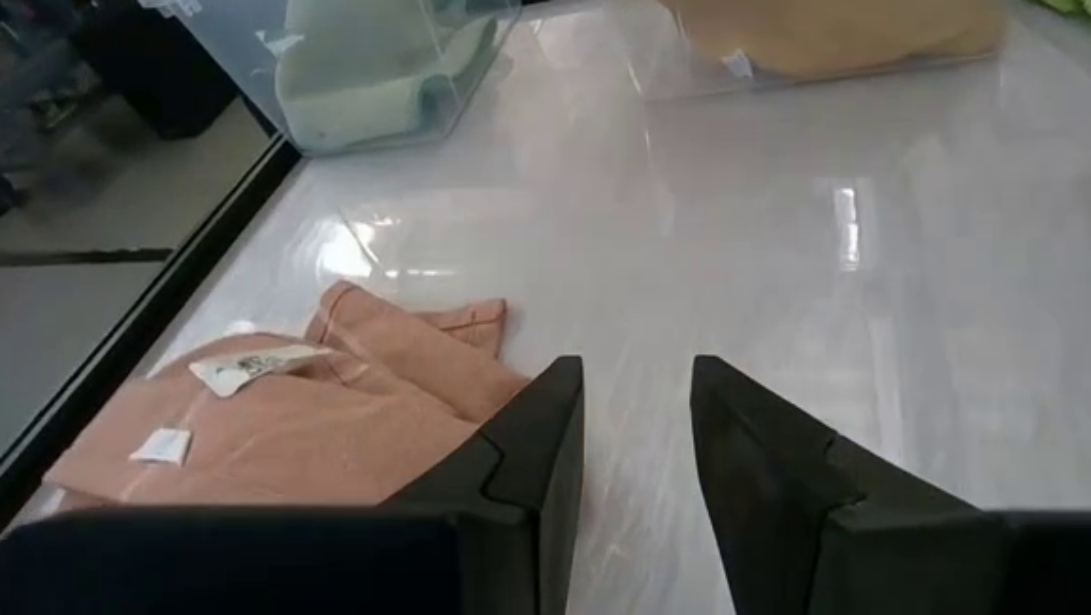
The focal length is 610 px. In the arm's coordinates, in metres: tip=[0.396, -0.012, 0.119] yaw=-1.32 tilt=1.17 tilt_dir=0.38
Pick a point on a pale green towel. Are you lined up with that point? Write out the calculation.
Pale green towel: pixel (366, 49)
Where the gripper would land if it went straight down: (737, 613)
Error right in the image: about -0.174 m
Error up in the image: about 0.333 m
Image right, in the arm's axes = (cos(yaw), sin(yaw)) = (cos(-1.32), sin(-1.32)) = (0.248, -0.969)
Image up, in the arm's axes = (-sin(yaw), cos(yaw)) = (0.969, 0.248)
Move = error right * image right + error up * image up = -0.174 * (0.248, -0.969) + 0.333 * (0.969, 0.248) = (0.280, 0.251) m
New position = tip + move = (0.396, -0.012) + (0.280, 0.251) = (0.676, 0.239) m
Length of the move = sqrt(0.280^2 + 0.251^2) = 0.376 m
Lined up (within 0.02 m)? 0.376 >= 0.02, so no
